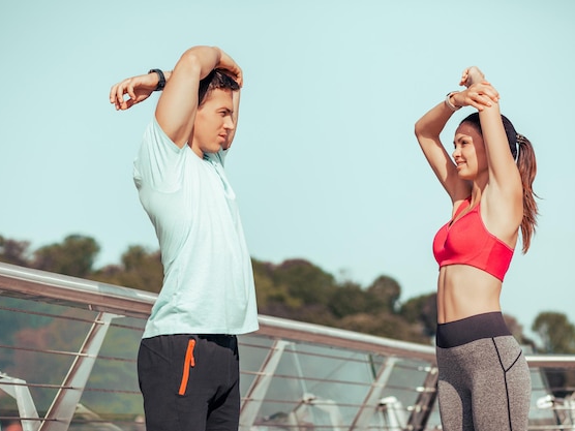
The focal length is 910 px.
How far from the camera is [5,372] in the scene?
314 centimetres

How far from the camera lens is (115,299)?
324 centimetres

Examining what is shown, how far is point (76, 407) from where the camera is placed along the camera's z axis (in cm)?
334

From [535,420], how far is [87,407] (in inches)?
179

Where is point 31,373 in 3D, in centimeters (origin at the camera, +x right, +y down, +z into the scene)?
(-91, 57, 327)

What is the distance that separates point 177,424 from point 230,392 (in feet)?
0.74

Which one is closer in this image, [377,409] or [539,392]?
[377,409]

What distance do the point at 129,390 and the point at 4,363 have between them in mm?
851

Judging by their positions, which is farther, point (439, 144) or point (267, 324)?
point (267, 324)

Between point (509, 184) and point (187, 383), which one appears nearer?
point (187, 383)

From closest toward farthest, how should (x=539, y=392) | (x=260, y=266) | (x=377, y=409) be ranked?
(x=377, y=409)
(x=539, y=392)
(x=260, y=266)

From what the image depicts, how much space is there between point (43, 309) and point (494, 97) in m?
1.69

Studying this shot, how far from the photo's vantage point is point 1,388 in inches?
123

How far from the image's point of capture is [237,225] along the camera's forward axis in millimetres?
2600

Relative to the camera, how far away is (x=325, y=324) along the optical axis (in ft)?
232

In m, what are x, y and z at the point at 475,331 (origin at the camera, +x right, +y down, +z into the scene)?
(0.57, 0.35, 2.74)

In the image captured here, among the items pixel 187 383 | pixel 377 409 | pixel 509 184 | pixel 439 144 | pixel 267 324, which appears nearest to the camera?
pixel 187 383

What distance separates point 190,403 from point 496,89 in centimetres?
141

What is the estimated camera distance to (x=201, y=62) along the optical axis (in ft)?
8.24

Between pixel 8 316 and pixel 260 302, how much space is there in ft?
218

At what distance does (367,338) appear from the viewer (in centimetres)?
476

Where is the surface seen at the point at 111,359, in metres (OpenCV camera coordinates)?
(-0.66, 0.54, 3.43)

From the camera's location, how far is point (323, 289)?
78.6m
